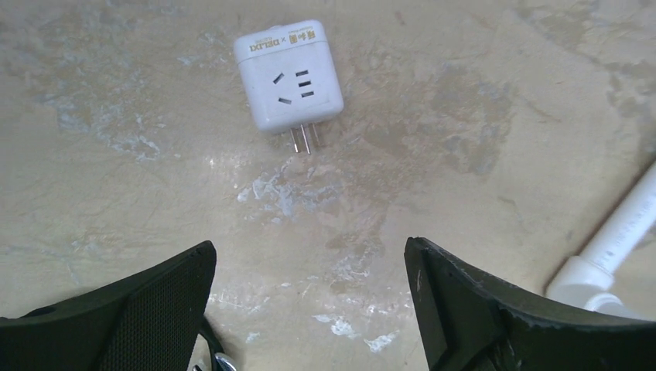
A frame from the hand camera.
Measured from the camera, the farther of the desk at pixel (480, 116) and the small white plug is the desk.
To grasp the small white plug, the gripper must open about 2.1 inches.
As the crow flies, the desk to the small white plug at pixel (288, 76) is 6.5 inches.
